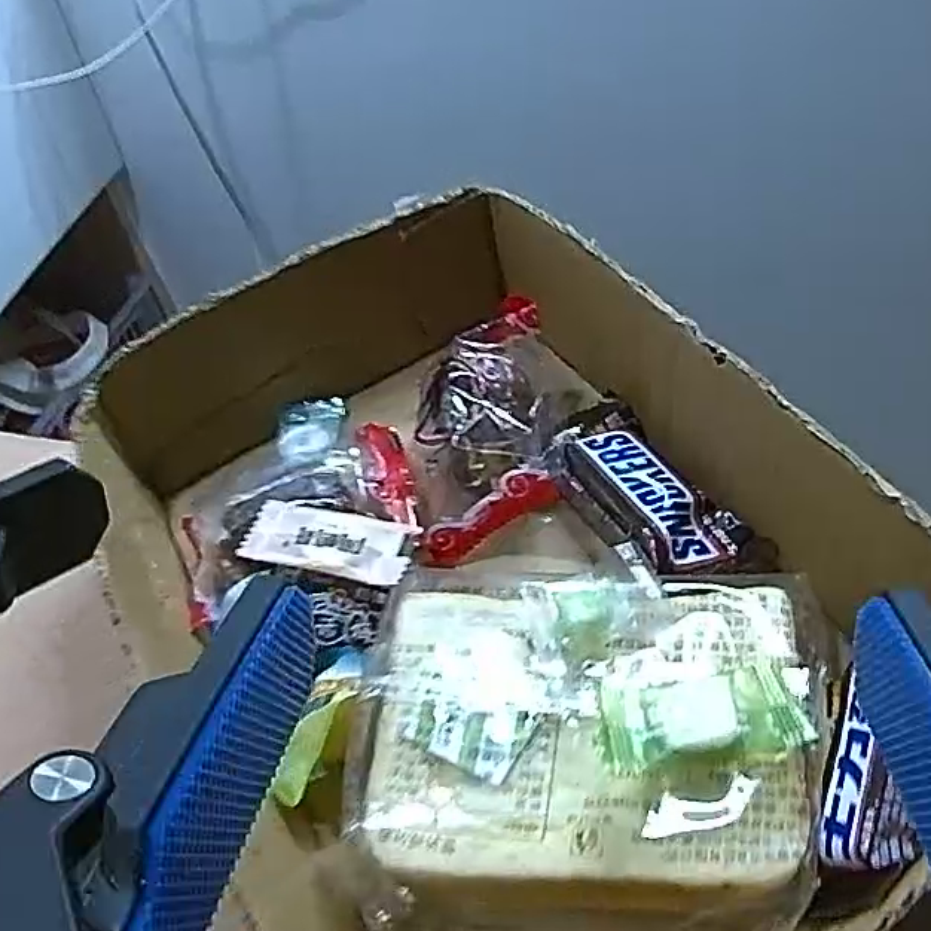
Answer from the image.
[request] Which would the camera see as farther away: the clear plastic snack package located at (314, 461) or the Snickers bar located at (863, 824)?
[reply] the clear plastic snack package
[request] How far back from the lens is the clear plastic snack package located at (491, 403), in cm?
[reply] 27.8 centimeters
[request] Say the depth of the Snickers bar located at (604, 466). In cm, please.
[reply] 27.7 centimeters
